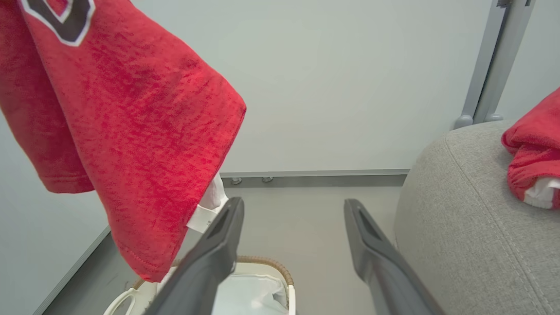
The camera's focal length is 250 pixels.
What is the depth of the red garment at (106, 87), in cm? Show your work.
Real span: about 13.0 cm
Edges: (34, 165), (162, 28)
Span in pixels = sqrt((162 - 34)^2 + (165 - 28)^2) = 187 px
Distance from the camera = focal length * real span / span in pixels = 250 * 13.0 / 187 = 17.4 cm
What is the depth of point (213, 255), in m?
0.081
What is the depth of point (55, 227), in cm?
54.5
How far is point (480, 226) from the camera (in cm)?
25.3
